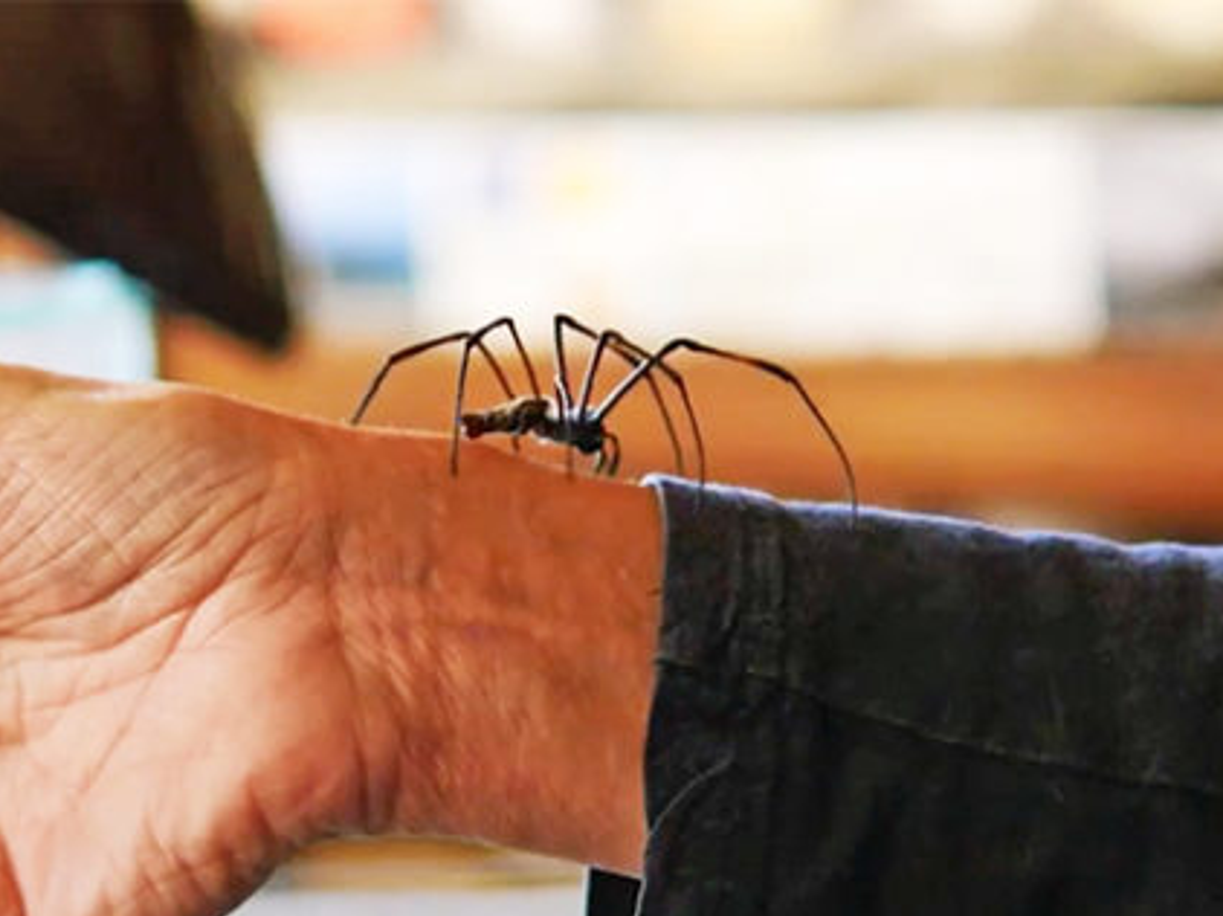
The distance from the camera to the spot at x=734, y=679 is 533 mm.
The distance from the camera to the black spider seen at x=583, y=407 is 596 mm.
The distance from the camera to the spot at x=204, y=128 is 777 mm.
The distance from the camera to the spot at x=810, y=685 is 532 mm.
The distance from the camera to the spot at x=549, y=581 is 560 mm.
